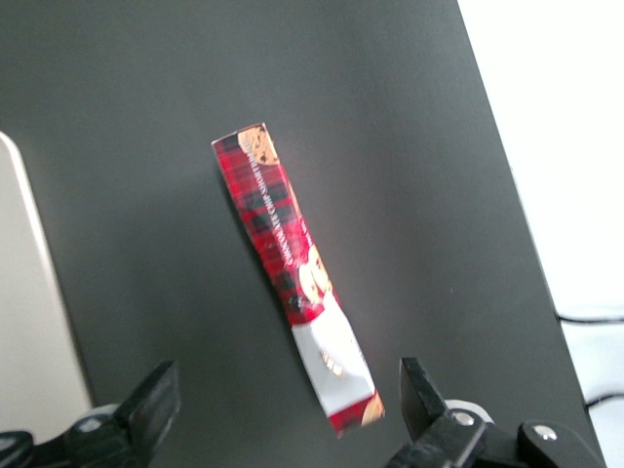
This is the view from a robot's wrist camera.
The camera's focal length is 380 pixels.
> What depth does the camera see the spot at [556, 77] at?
0.375m.
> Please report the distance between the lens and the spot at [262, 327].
0.348m.
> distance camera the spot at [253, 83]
0.344m.
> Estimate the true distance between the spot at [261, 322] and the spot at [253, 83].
0.219m.
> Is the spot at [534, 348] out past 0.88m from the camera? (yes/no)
No.
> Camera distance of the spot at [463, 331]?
0.367m.
